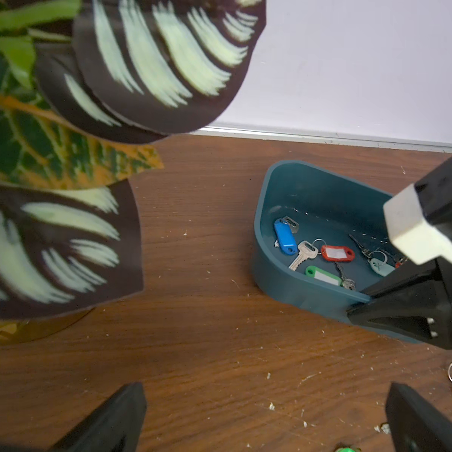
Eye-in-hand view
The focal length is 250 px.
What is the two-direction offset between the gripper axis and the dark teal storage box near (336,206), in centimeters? Right 10.2 centimetres and down 2.5 centimetres.
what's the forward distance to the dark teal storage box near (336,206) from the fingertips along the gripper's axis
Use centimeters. 26.3 centimetres.
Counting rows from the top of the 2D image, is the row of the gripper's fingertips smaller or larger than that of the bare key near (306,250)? Larger.
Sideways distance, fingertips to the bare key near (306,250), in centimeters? Right 5.8 centimetres.
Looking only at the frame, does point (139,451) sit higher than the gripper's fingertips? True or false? False.
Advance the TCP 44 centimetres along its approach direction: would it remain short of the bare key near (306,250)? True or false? False.
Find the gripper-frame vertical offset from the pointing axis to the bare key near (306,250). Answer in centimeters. Down 6.3 centimetres.
